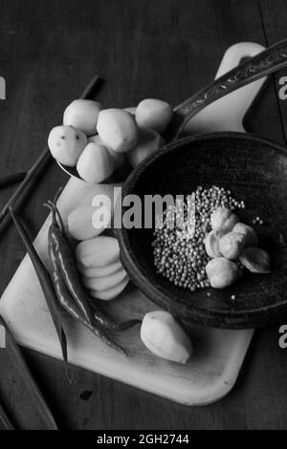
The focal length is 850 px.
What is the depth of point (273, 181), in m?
0.836
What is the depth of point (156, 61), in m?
0.983
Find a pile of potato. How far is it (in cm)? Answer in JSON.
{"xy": [108, 136], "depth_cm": 82.8}
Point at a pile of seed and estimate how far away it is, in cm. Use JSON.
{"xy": [187, 236], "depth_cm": 81.2}
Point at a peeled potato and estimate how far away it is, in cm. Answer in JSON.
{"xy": [165, 336], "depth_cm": 75.6}
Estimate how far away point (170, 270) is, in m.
0.790
